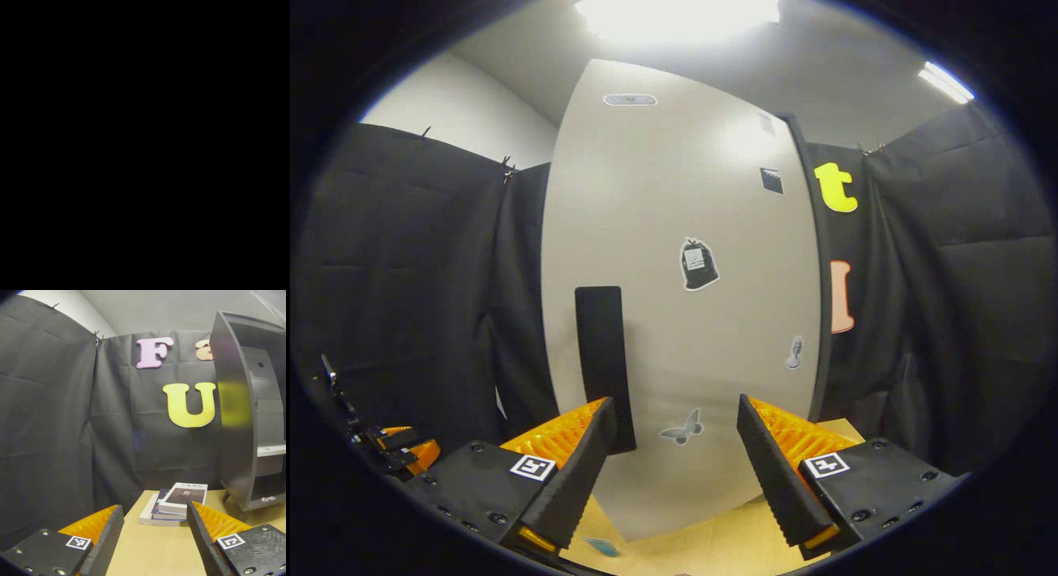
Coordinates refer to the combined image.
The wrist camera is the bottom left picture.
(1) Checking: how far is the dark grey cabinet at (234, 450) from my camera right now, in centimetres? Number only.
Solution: 52.1
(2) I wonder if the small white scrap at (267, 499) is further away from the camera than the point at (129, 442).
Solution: no
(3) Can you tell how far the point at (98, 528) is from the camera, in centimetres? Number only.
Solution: 9.6
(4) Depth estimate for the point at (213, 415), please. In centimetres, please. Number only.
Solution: 87.1
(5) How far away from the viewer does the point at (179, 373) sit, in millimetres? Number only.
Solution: 959
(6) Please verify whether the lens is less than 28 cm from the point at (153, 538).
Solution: no
